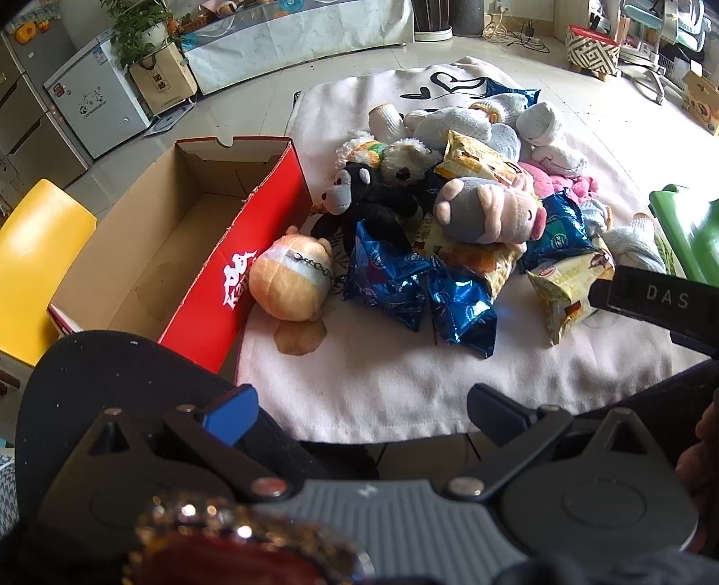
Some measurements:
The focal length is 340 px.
Suppose the picture is spun 180°: on which side of the blue foil pack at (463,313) does the orange round plush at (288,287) land, right or left?
Right
If a robot asked for the rightmost of the orange round plush and the blue foil pack picked the orange round plush, did it make a mistake?
Yes
Would shoving the red cardboard box at (163,267) rightward bring it closer to the middle of the picture?
Yes
To hold on to the red cardboard box at (163,267) for as long as possible while panning, which way should the camera go, right or left?
Left
